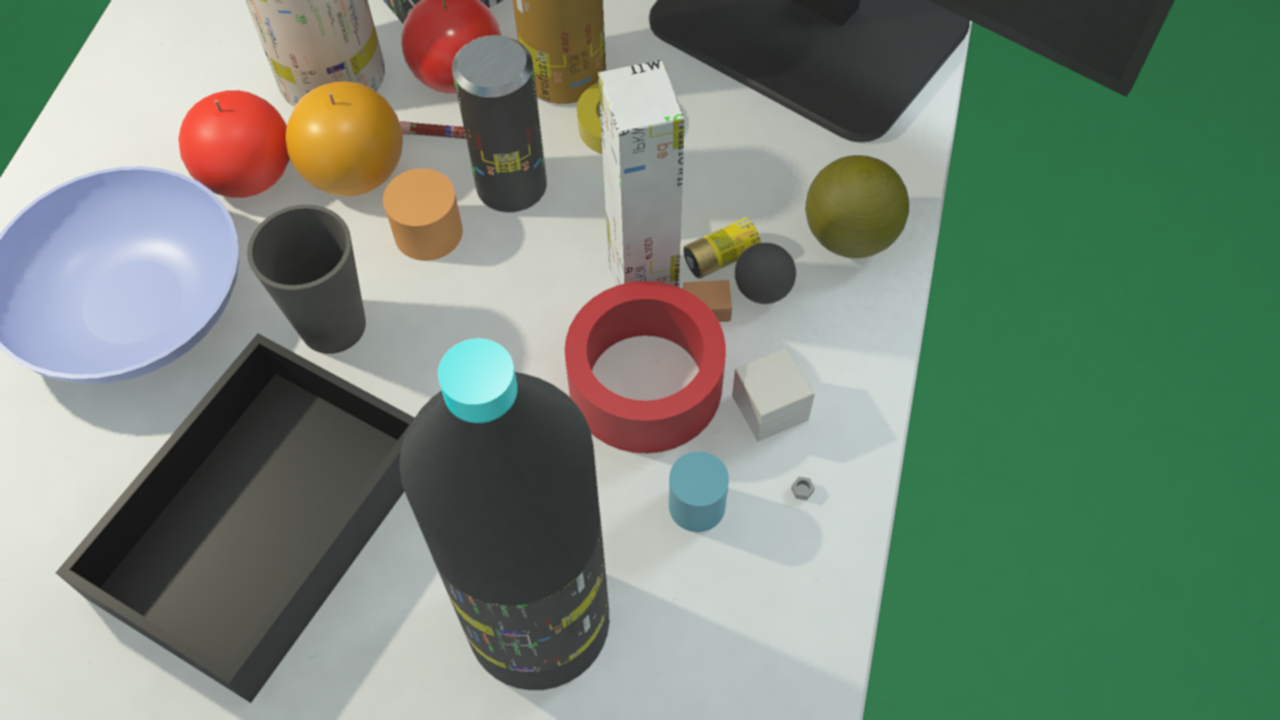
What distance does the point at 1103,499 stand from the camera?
1768mm

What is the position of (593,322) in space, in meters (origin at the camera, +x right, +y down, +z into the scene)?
(-0.030, -0.024, 0.818)

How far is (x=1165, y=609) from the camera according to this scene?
1688 millimetres

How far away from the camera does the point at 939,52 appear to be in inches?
38.70

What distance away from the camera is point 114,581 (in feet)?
2.558

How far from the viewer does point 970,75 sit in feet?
7.098

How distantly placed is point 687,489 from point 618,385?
0.372 feet

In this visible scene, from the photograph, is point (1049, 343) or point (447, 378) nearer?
point (447, 378)

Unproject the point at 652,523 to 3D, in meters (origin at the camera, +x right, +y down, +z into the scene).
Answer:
(0.008, 0.104, 0.799)

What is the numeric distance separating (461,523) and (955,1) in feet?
1.863

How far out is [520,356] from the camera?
86.1 centimetres

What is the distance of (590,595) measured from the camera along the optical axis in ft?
2.168

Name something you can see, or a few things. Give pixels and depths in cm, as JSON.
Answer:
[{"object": "bottle", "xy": [511, 516], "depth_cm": 53.7}, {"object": "cylinder", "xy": [698, 491], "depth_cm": 76.4}]

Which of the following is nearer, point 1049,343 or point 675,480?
point 675,480

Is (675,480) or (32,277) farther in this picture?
(32,277)

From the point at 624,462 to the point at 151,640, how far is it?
31.1 cm

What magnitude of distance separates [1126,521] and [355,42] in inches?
51.22

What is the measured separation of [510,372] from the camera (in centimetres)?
49.8
